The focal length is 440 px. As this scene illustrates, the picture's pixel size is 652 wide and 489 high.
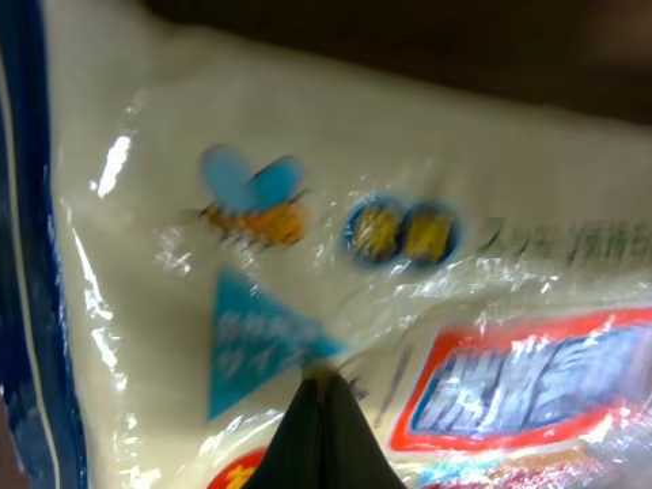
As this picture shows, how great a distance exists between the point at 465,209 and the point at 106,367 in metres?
0.092

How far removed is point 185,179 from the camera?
82 mm

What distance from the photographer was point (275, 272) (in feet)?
0.318

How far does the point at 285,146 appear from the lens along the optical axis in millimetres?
88

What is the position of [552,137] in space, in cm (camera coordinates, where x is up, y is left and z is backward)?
(3.0, -6.4, -12.4)

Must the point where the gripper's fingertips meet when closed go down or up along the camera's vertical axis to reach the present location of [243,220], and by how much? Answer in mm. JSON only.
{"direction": "up", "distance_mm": 39}

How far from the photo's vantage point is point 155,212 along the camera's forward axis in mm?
82

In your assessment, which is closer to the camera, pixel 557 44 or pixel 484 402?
pixel 557 44

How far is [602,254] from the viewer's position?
144 millimetres

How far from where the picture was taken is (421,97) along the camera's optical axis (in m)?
0.101

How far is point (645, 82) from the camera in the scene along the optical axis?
13.3 centimetres

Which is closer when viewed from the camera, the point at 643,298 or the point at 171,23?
the point at 171,23

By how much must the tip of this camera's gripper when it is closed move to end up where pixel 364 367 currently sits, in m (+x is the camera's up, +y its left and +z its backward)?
(0.000, -0.011, -0.025)

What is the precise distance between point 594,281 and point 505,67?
3.25 inches

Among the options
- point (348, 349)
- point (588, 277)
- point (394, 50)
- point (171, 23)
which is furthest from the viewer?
point (588, 277)

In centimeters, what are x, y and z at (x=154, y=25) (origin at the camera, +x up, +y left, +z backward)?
(3.6, 2.8, -7.3)

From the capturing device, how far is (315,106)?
89 millimetres

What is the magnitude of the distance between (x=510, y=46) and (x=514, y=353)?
9.6 cm

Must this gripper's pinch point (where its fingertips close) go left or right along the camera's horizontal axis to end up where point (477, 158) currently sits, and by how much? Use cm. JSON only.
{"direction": "right", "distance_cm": 3.9}

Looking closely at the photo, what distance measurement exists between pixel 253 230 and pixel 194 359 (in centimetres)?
3.2

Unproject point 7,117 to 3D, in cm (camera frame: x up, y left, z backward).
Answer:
(2.0, 5.0, -6.9)

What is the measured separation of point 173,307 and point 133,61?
4.6cm

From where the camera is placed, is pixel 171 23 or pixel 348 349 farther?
pixel 348 349

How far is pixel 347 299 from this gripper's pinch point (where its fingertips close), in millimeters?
25

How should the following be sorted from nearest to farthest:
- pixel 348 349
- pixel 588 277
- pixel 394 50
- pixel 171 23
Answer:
1. pixel 171 23
2. pixel 394 50
3. pixel 348 349
4. pixel 588 277

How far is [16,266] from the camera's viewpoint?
7.8cm

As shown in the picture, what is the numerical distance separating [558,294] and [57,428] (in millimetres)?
145
